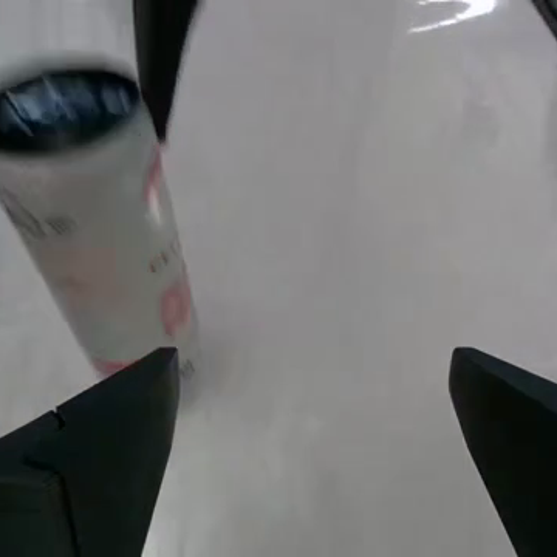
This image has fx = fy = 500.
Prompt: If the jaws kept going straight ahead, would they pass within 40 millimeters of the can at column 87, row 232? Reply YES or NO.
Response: NO

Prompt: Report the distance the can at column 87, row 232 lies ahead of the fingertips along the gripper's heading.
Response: 48 millimeters more.

